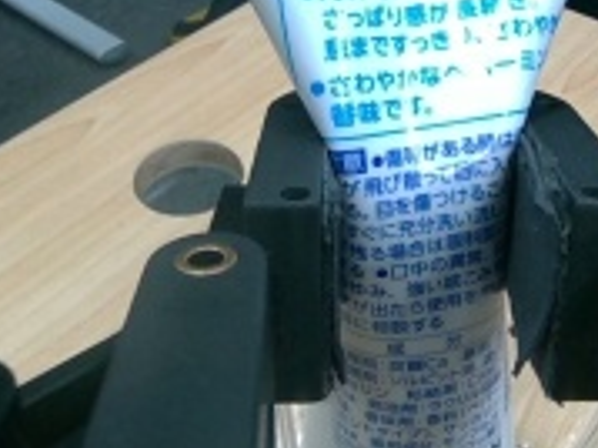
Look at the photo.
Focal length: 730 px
how far apart the surface at x=11, y=165 and the surface at x=429, y=178
(A) 61.0 centimeters (B) 30.0 centimeters
B
which one closer to camera, the surface at x=202, y=41 or the surface at x=35, y=245?
(A) the surface at x=35, y=245 (B) the surface at x=202, y=41
A
How far do you reckon the surface at x=35, y=245 is from the surface at x=566, y=432?
(A) 22.2 centimeters (B) 10.5 centimeters
A
Check whether the distance from the camera to the surface at x=566, y=432 is below 50 centimeters.
(A) Yes (B) No
A
Estimate how far from the lens the surface at x=392, y=85 is.
(A) 8.7 centimeters (B) 5.2 centimeters (C) 14.6 centimeters (D) 24.4 centimeters
A
What is the depth value of the surface at x=429, y=178?
(A) 13.2 centimeters (B) 9.1 centimeters
B
What is the Euclidean distance between the surface at x=202, y=41 and the surface at x=302, y=225?
(A) 18.0 centimeters (B) 70.3 centimeters (C) 9.1 centimeters (D) 35.5 centimeters
D
